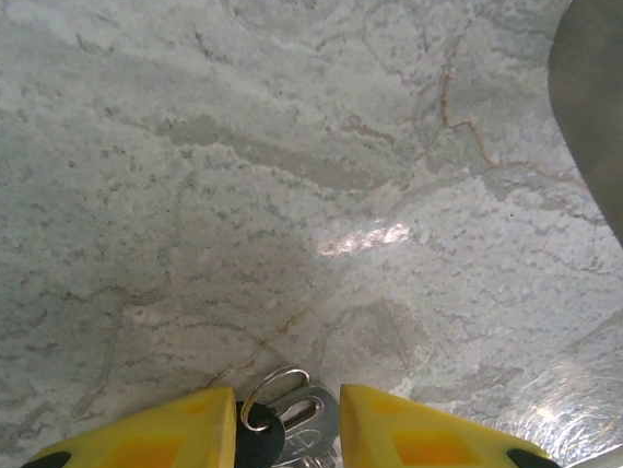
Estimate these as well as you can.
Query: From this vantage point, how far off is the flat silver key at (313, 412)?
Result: 10.5 cm
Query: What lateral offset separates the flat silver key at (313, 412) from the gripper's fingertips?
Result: 0.7 cm right
